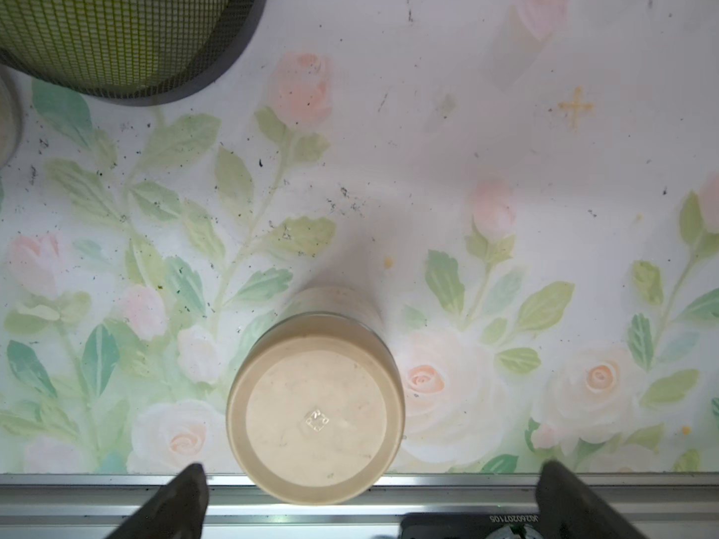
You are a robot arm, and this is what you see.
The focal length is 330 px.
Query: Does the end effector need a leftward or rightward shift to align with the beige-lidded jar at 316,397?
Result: Left.
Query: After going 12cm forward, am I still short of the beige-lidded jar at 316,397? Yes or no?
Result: No.
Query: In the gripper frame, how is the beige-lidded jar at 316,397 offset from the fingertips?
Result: Left: 2.6cm, then down: 2.2cm, then forward: 5.2cm.
